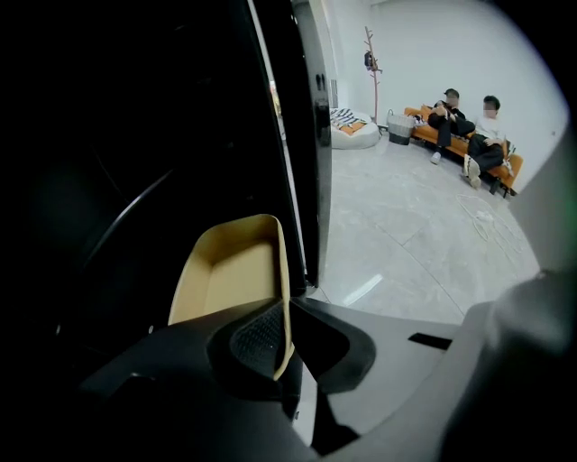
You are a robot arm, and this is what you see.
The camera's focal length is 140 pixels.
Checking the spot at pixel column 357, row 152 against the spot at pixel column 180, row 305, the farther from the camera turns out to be the spot at pixel column 357, row 152.
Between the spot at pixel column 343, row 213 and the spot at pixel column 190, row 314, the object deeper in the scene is the spot at pixel column 343, row 213.
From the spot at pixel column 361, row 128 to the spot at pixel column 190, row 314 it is 203.0 centimeters.
